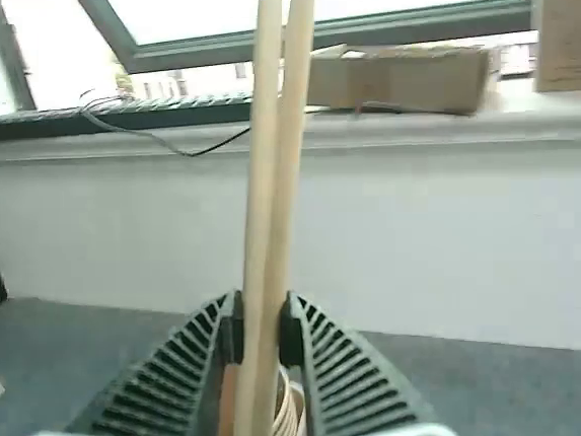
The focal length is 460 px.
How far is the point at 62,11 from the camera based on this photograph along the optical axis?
0.74 metres

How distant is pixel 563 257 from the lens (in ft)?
1.51

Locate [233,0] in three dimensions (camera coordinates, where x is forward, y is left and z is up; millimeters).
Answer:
(644, 80, 307)

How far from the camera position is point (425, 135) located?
1.454 ft

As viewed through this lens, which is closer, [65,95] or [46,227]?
[46,227]

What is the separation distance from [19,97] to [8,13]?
13.9cm

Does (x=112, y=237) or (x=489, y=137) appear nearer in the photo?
(x=489, y=137)

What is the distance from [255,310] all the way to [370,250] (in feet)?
1.34

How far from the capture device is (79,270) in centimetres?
67.8

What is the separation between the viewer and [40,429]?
464 mm

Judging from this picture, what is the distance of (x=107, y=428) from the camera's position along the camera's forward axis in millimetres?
80

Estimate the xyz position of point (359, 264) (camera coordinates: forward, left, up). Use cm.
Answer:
(53.3, -8.0, -5.4)

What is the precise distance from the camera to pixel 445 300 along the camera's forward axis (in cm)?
51.7

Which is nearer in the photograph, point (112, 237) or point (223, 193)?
point (223, 193)

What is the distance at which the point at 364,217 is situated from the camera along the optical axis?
50.4cm

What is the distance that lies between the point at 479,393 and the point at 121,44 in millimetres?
676

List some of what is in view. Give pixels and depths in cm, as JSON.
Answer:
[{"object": "white wall", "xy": [444, 242], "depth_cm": 48.9}]

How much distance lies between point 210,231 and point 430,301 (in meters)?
0.28
